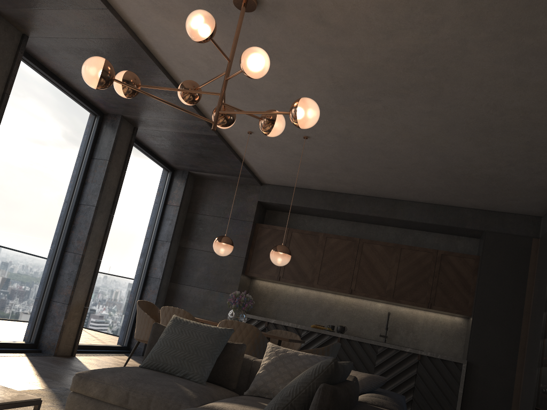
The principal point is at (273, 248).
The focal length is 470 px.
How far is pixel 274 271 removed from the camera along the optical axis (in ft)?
24.3

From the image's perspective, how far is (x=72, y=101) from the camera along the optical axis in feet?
18.0

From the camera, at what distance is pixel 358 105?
4.49 m

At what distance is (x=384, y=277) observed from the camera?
6939mm

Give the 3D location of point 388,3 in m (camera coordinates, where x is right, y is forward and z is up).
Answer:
(0.75, 3.09, 1.60)

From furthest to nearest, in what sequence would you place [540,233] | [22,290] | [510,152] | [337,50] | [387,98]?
[540,233], [22,290], [510,152], [387,98], [337,50]

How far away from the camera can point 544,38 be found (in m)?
3.11

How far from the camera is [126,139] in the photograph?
20.0ft

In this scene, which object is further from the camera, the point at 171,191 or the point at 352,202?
the point at 171,191

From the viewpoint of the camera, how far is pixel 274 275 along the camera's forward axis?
7.40m

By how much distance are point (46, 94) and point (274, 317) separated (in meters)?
4.49

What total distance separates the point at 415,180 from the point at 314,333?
2.56 m

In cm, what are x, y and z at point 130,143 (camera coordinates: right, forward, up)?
(-187, 616, 136)

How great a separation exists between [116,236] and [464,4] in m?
5.20

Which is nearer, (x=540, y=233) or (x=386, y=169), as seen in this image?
(x=386, y=169)

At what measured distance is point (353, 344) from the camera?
21.8 feet

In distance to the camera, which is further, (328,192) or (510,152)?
(328,192)

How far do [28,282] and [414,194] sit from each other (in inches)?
198

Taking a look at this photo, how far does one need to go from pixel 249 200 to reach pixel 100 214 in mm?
2530

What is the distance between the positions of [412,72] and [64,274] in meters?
4.38

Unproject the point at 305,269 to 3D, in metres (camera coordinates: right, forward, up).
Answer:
(0.49, 7.28, -0.33)

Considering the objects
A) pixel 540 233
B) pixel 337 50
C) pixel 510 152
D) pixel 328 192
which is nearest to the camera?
pixel 337 50

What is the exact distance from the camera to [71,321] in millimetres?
5633
